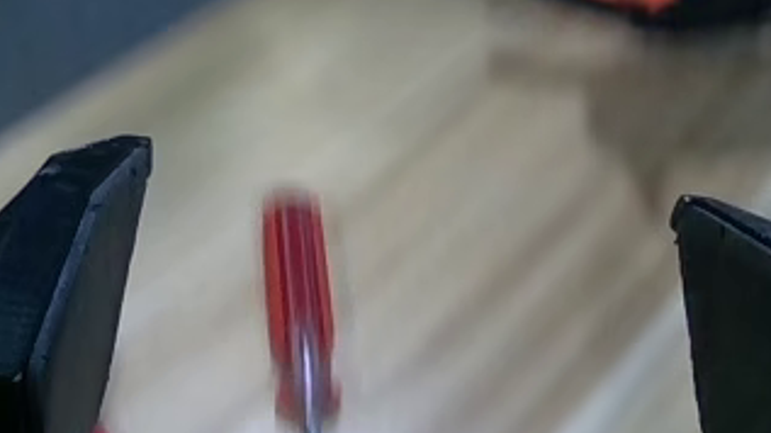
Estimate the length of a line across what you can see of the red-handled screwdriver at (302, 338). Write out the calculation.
Actual size ≈ 2.4 cm
Edges: (272, 341), (332, 336)
Size in pixels = √((332 − 272)² + (341 − 336)²) = 60 px
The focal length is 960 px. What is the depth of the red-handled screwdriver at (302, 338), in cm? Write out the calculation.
Distance from the camera = focal length × actual size / size in pixels = 960 × 2.4 / 60 = 38.4 cm
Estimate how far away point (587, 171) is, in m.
0.41
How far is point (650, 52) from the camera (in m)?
0.46
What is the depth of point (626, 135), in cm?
42.8
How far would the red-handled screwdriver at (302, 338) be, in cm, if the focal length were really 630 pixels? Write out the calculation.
Distance from the camera = focal length × actual size / size in pixels = 630 × 2.4 / 60 = 25.2 cm
